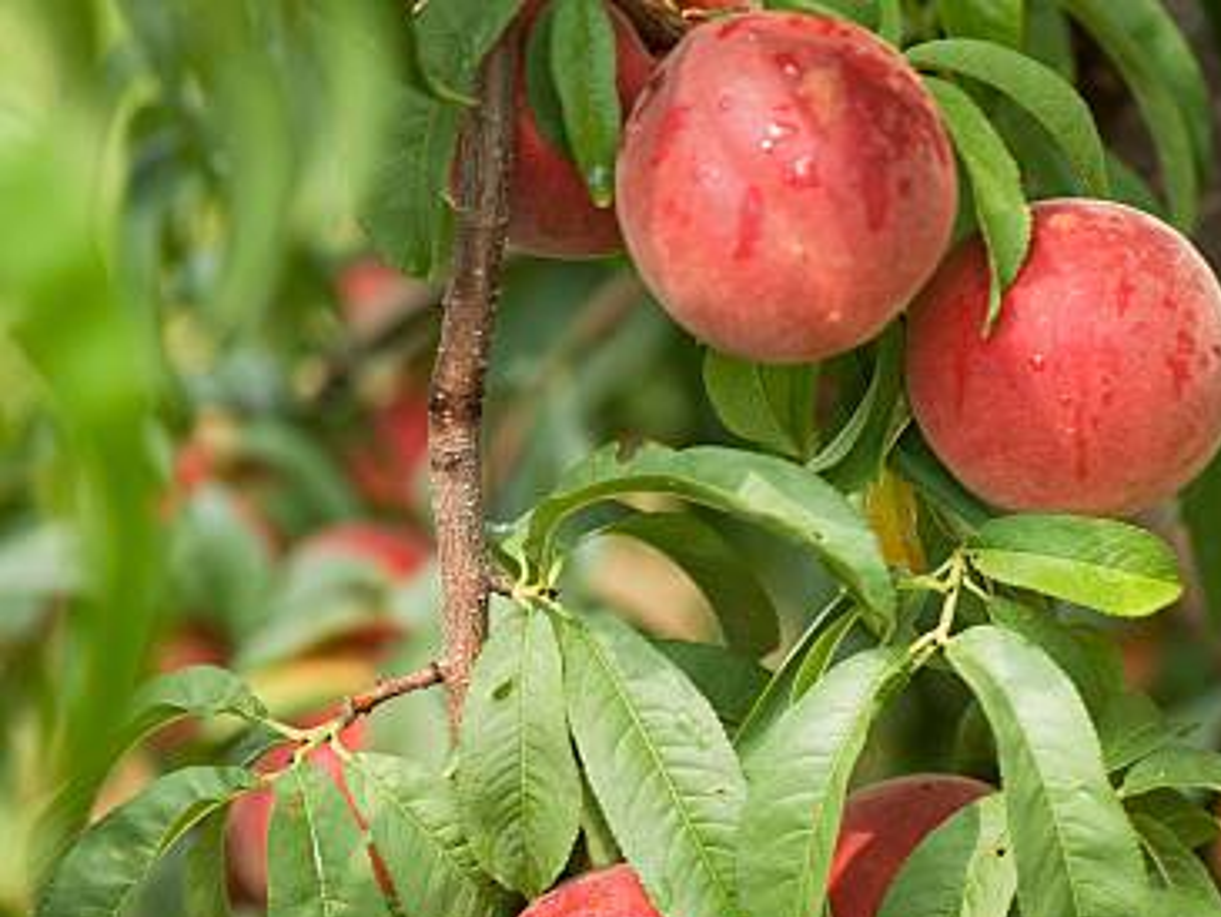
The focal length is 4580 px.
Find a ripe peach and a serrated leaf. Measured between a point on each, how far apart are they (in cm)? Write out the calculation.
Ripe peach: pixel (1078, 366), depth ~ 100.6 cm
Serrated leaf: pixel (520, 758), depth ~ 100.4 cm
Offset across the image ~ 15.0 cm
Depth offset = 100.6 - 100.4 = 0.2 cm
Straight-line distance = sqrt(offset across the image**2 + depth offset**2) = sqrt(15.0**2 + 0.2**2) = 15.0 cm
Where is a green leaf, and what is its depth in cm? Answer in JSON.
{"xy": [1065, 838], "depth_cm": 97.4}
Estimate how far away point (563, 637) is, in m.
1.015
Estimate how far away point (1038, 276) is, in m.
1.012
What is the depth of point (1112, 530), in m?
1.007
